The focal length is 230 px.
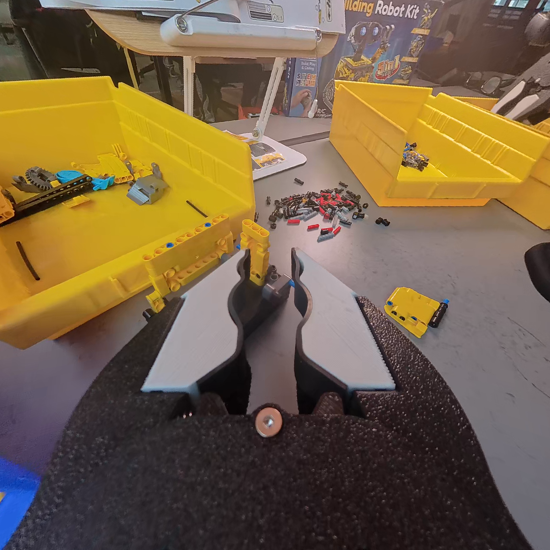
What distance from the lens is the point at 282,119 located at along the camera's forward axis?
0.590 m

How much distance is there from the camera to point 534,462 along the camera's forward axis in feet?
0.507

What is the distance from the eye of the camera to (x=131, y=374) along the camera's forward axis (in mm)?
66

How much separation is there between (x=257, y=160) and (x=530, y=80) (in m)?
0.491

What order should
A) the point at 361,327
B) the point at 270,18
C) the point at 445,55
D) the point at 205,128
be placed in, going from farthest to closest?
the point at 445,55, the point at 270,18, the point at 205,128, the point at 361,327

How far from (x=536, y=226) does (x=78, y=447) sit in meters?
0.549

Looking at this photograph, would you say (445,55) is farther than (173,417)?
Yes

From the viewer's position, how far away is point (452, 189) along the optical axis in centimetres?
32.2

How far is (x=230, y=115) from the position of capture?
223.2 centimetres

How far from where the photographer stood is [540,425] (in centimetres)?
17.0

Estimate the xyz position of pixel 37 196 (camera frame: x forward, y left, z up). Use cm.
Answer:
(27.1, 27.5, 9.2)

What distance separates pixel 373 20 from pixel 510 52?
0.603m

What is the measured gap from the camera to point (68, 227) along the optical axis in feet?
0.848

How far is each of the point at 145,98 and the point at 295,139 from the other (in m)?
0.314

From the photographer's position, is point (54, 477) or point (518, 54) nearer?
point (54, 477)

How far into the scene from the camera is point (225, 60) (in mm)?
1364

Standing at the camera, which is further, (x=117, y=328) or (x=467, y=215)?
(x=467, y=215)

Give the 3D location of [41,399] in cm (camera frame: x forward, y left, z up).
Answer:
(15.5, 15.5, -8.3)

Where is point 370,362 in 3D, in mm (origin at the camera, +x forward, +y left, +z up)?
(70, -29, -26)

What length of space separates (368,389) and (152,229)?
278mm

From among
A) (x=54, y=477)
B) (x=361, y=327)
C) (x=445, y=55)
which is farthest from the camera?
(x=445, y=55)

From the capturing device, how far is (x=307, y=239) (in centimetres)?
28.7

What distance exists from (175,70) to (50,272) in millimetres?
2095
